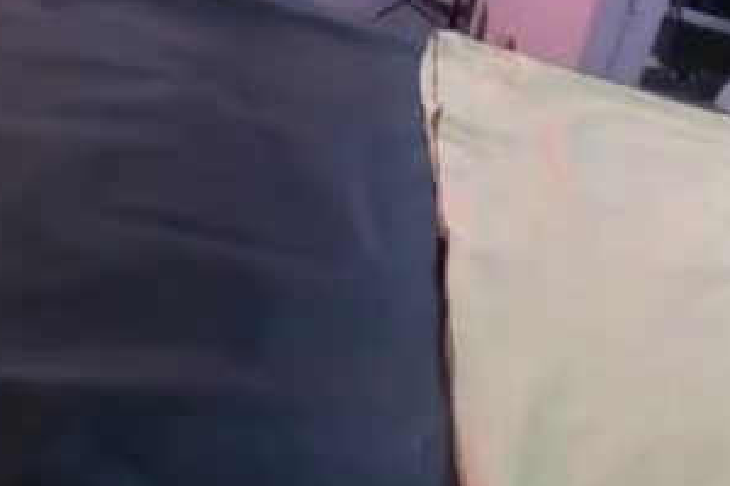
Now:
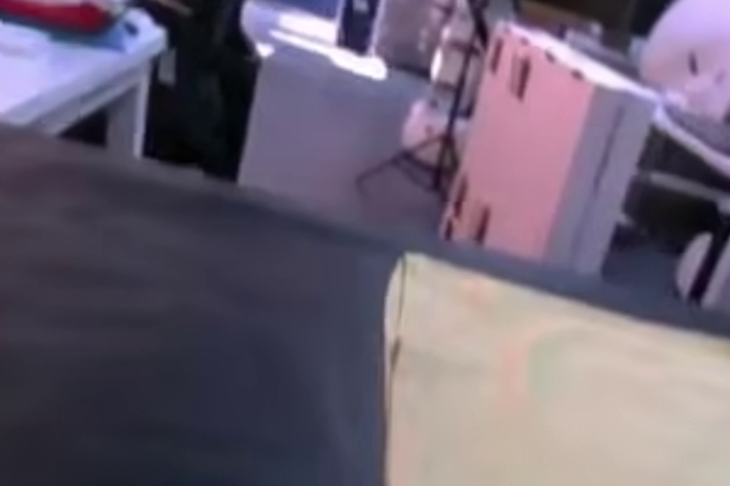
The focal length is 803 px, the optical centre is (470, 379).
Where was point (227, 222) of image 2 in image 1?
[234, 20]
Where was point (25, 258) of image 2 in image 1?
[5, 48]
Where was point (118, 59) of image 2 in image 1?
out of view
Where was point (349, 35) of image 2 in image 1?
out of view
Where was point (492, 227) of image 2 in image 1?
hidden
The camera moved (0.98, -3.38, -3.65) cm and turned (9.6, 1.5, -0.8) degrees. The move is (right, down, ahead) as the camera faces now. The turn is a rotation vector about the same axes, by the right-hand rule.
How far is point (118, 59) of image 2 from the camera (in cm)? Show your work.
Match in image 1: out of view, so can't triangulate
Depth ≈ 92.9 cm
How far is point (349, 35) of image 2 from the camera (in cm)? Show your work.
Match in image 1: out of view, so can't triangulate
Depth ≈ 647.2 cm
